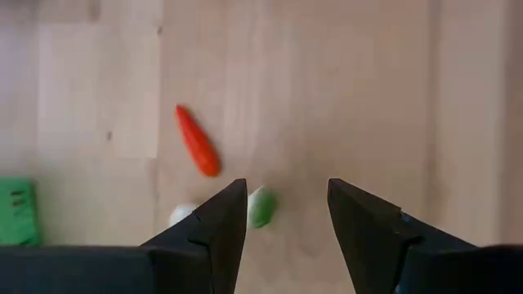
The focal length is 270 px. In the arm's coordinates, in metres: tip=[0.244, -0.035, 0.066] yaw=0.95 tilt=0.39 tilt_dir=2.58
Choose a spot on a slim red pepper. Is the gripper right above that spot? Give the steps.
Slim red pepper: pixel (198, 145)
Going straight down, the gripper lands at: (281, 181)
Offset right in the picture ≈ -0.056 m
Offset up in the picture ≈ 0.025 m
Picture right, in the arm's axes = (cos(yaw), sin(yaw)) = (cos(0.95), sin(0.95)) = (0.582, 0.813)
Picture up, in the arm's axes = (-sin(yaw), cos(yaw)) = (-0.813, 0.582)
Move = offset right × picture right + offset up × picture up = -0.056 × (0.582, 0.813) + 0.025 × (-0.813, 0.582) = (-0.053, -0.031) m
Goal = tip + move = (0.244, -0.035) + (-0.053, -0.031) = (0.191, -0.066) m
Distance to move = √((-0.053)² + (-0.031)²) = 0.061 m
Lined up (within 0.02 m)? 0.061 ≥ 0.02, so no
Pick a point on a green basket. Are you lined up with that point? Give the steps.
Green basket: pixel (19, 223)
Going straight down, the gripper lands at: (281, 181)
Offset right in the picture ≈ -0.178 m
Offset up in the picture ≈ -0.028 m
Picture right, in the arm's axes = (cos(yaw), sin(yaw)) = (cos(0.95), sin(0.95)) = (0.582, 0.813)
Picture up, in the arm's axes = (-sin(yaw), cos(yaw)) = (-0.813, 0.582)
Move = offset right × picture right + offset up × picture up = -0.178 × (0.582, 0.813) + (-0.028) × (-0.813, 0.582) = (-0.081, -0.161) m
Goal = tip + move = (0.244, -0.035) + (-0.081, -0.161) = (0.163, -0.196) m
Distance to move = √((-0.081)² + (-0.161)²) = 0.180 m
Lined up (within 0.02 m)? 0.180 ≥ 0.02, so no
